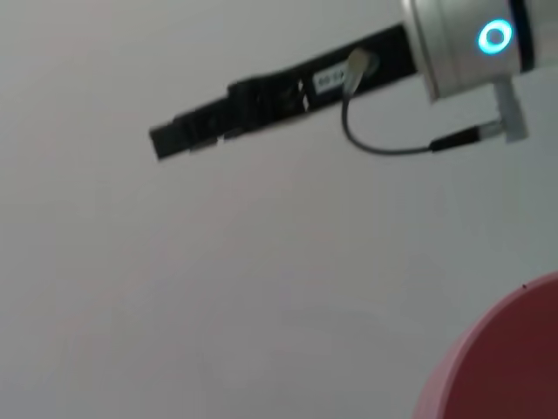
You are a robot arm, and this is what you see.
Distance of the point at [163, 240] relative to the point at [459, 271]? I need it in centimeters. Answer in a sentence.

The segment joining the point at [459, 271] and the point at [163, 240] has a length of 28.7 cm.

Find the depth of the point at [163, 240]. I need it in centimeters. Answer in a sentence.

The camera sees the point at [163, 240] at a depth of 50.1 cm.

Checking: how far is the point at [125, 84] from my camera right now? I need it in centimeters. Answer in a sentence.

In this image, the depth of the point at [125, 84] is roughly 55.3 cm.

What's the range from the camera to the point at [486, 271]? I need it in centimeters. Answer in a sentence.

From the lens, the point at [486, 271] is about 52.3 cm away.

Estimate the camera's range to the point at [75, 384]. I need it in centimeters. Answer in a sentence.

The point at [75, 384] is at a depth of 47.0 cm.

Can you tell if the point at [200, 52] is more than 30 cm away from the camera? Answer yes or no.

Yes

